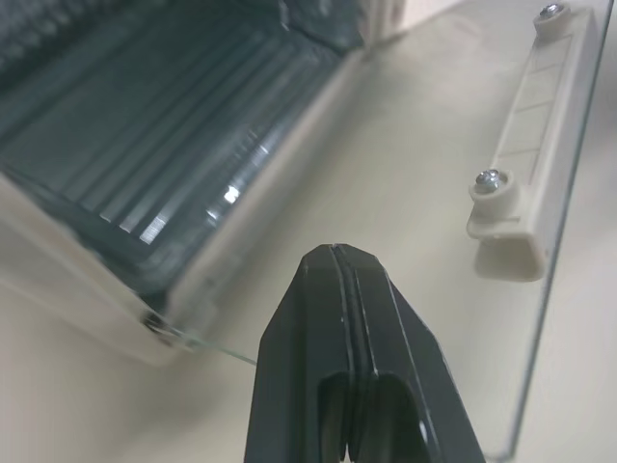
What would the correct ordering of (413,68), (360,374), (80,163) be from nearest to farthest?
(360,374) < (80,163) < (413,68)

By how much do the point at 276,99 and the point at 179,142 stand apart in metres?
0.07

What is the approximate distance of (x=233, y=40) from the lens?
28.6 centimetres

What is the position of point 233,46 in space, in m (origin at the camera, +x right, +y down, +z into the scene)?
(-0.056, -0.141, 0.284)

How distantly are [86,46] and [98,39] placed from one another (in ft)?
0.04

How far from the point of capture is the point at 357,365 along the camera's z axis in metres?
0.06

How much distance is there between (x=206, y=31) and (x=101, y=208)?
0.530 feet

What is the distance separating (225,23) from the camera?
28.9 centimetres

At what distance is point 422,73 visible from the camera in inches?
12.34

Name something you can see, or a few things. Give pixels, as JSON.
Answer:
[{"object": "white bar handle", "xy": [529, 183]}]

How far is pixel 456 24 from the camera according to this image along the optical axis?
349mm

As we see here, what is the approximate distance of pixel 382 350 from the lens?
6.1cm

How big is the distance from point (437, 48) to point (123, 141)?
10.61 inches

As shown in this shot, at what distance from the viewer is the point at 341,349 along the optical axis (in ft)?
0.20

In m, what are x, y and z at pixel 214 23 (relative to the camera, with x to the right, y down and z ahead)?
(-0.072, -0.161, 0.288)

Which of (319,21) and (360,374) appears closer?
(360,374)

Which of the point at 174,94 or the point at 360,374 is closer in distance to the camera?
the point at 360,374

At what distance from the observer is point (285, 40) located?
29.0 centimetres
